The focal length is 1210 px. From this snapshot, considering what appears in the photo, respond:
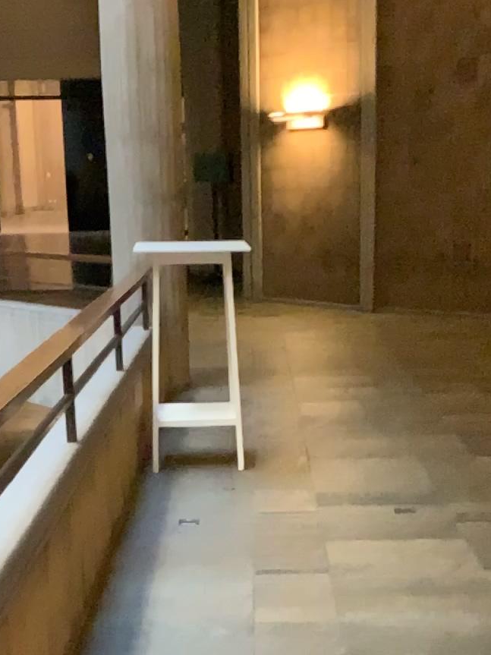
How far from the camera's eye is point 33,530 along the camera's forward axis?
3.50 meters

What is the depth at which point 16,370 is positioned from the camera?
3.43 metres

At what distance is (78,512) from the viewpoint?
423 centimetres

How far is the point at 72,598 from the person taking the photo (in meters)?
3.97
